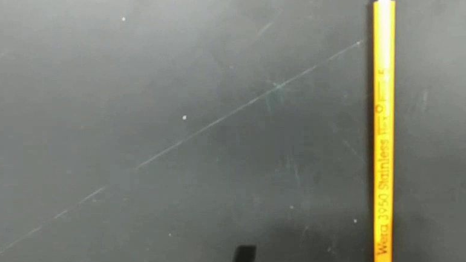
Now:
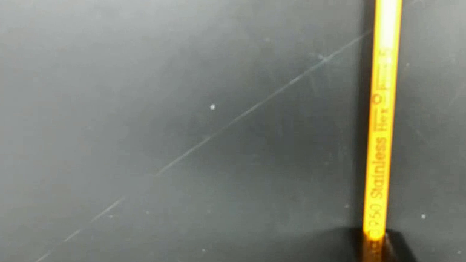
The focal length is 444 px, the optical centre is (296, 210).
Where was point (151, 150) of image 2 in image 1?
[131, 149]
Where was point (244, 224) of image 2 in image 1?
[205, 216]
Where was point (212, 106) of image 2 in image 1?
[184, 117]
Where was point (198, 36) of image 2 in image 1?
[175, 60]
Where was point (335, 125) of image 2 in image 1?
[284, 140]
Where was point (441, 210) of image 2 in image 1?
[370, 217]
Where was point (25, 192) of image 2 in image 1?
[23, 175]
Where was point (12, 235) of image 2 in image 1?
[9, 210]
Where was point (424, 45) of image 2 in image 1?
[359, 81]
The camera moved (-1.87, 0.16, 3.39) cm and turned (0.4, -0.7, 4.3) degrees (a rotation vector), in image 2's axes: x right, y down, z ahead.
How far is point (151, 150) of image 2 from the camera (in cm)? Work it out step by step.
Same point in image 1: (131, 149)
Lens distortion: small
Without the rotation = (131, 149) rotated by (-0.4, 0.7, -4.3) degrees = (133, 165)
Disparity in x = 133 - 151 = -18 px
Pixels from centre = 133 - 296 = -163 px
Depth = (focal length · move right - pixels from centre · move ahead) / disparity = (444 · (-1.87) - (-163) · 3.39) / (-18) = (-830.28 - (-552.57)) / (-18) = -277.71 / (-18) = 15.4 cm
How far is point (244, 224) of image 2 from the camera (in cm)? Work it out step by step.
Same point in image 1: (205, 216)
Lens distortion: small
Without the rotation = (205, 216) rotated by (-0.4, 0.7, -4.3) degrees = (211, 226)
Disparity in x = 211 - 244 = -33 px
Pixels from centre = 211 - 296 = -85 px
Depth = (focal length · move right - pixels from centre · move ahead) / disparity = (444 · (-1.87) - (-85) · 3.39) / (-33) = (-830.28 - (-288.15)) / (-33) = -542.13 / (-33) = 16.4 cm
